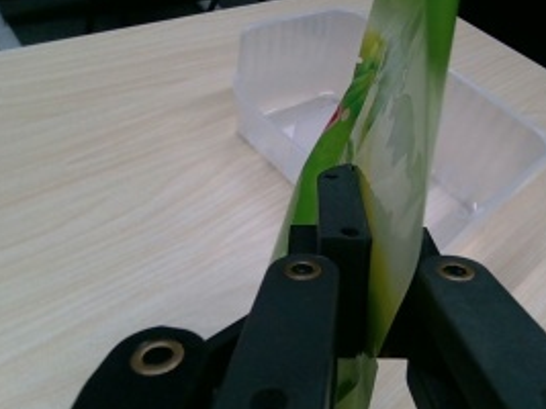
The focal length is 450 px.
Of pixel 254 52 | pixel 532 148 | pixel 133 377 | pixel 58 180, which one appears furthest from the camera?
pixel 254 52

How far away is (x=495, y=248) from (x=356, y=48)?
229mm

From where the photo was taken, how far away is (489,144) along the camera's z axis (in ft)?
1.150

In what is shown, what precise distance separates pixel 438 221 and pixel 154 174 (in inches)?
9.47

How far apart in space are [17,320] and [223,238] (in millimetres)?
134

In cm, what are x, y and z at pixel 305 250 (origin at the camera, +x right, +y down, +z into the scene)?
(0.7, 1.0, 9.5)

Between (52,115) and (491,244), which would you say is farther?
(52,115)

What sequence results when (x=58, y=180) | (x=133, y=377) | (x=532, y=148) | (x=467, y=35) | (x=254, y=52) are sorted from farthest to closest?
1. (x=467, y=35)
2. (x=254, y=52)
3. (x=58, y=180)
4. (x=532, y=148)
5. (x=133, y=377)

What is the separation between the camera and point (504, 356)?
0.176 ft

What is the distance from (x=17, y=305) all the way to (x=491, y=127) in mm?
359

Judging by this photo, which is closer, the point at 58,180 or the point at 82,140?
the point at 58,180

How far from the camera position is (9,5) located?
5.622 ft

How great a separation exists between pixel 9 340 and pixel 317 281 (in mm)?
262

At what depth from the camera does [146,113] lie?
0.419 m

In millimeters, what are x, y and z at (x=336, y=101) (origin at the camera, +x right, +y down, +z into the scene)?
(68, -109, 463)

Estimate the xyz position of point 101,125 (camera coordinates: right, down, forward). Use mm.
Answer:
(-147, -68, 401)

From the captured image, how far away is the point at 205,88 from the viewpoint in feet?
1.498

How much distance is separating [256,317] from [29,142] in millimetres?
374

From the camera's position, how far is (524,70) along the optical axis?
574 millimetres

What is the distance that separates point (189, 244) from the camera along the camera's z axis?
1.075 feet

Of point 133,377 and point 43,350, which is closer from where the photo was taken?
point 133,377

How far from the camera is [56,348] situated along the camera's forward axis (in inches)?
10.66

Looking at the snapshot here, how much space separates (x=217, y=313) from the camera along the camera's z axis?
0.293m
